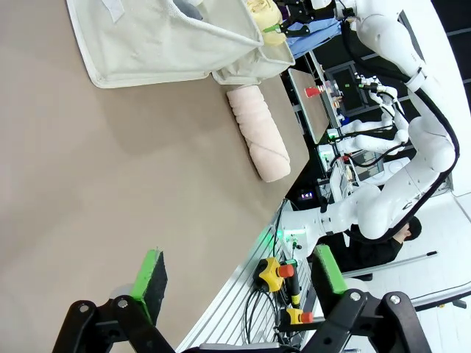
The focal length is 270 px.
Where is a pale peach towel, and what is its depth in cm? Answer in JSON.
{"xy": [257, 132], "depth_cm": 54.8}
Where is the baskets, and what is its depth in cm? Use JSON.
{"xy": [163, 44], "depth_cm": 25.1}
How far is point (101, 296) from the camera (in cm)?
21.8
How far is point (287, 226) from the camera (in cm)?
97.6
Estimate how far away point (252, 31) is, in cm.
43.6
